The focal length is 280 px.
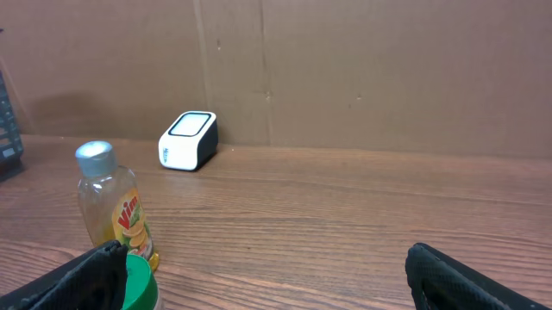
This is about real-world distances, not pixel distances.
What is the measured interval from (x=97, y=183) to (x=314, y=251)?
25.2 cm

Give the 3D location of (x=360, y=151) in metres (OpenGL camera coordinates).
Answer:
(0.188, 0.004, -0.602)

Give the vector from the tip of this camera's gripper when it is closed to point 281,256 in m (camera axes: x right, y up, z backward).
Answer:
(0.010, -0.091, -0.249)

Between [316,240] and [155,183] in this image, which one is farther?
[155,183]

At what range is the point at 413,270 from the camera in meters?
0.09

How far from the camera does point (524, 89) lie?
1.633 ft

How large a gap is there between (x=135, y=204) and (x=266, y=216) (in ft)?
0.62

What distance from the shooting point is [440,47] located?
0.50 metres

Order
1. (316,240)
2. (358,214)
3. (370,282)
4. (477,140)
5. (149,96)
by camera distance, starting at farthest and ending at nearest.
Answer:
(149,96) → (477,140) → (358,214) → (316,240) → (370,282)

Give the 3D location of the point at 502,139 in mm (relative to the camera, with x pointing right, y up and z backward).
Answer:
(447, 29, -540)

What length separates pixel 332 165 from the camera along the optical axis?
1.819 ft

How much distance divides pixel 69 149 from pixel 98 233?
55.0cm

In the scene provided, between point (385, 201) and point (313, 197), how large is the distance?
0.363ft

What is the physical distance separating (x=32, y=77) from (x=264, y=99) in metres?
0.66

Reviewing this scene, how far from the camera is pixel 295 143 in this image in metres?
0.65

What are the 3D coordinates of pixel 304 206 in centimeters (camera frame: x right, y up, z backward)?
(4.9, -8.1, -43.5)

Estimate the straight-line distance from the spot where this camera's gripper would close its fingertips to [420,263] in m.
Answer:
0.05

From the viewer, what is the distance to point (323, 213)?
0.41 meters

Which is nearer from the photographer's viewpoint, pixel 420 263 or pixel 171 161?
pixel 420 263

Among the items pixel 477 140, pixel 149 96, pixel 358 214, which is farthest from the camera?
pixel 149 96

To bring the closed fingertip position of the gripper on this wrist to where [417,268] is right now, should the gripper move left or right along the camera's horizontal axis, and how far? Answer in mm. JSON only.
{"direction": "right", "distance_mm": 46}

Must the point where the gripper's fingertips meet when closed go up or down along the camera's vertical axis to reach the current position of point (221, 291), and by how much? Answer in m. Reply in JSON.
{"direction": "down", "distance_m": 0.115}

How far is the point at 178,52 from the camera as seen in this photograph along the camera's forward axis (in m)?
0.63

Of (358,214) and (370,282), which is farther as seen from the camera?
(358,214)

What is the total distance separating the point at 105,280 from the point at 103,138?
2.658ft

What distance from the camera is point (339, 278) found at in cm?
30.9

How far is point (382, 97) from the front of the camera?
0.56 metres
